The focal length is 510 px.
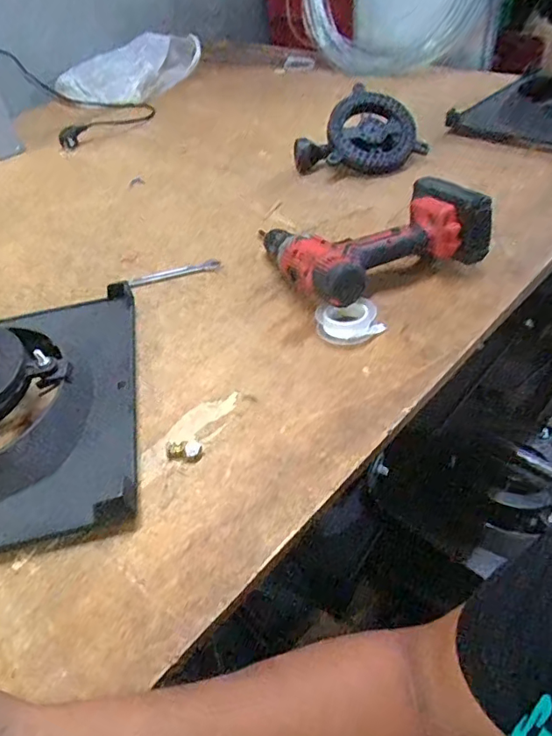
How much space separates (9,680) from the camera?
1.072ft

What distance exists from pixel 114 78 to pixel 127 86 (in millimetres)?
80

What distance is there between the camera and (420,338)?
504 millimetres

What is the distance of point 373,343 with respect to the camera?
1.658 feet

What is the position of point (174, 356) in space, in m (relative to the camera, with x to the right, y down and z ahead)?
(-0.105, -0.012, 0.533)

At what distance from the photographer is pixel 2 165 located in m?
0.98

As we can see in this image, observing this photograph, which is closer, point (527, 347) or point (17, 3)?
point (527, 347)

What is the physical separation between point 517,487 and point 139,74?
3.800 ft

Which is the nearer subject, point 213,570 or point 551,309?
point 213,570

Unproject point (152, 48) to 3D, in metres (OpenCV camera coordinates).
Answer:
(-0.308, -0.800, 1.287)

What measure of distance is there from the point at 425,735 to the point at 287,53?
150.4 centimetres

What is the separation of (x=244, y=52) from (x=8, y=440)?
1447 mm

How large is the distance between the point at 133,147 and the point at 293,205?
1.301ft

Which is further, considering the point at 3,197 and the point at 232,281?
the point at 3,197

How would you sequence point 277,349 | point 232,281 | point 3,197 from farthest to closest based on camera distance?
point 3,197 → point 232,281 → point 277,349

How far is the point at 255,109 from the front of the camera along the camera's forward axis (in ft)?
3.34

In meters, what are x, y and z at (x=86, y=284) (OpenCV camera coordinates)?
(-0.242, -0.107, 0.657)

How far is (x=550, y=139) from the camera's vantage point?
72.4cm

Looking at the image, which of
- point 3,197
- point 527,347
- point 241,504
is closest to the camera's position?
point 241,504

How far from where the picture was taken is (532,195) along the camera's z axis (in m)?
0.67

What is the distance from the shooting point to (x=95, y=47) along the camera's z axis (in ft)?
4.49

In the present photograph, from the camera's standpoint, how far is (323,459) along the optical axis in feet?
1.39

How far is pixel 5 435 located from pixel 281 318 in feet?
0.96
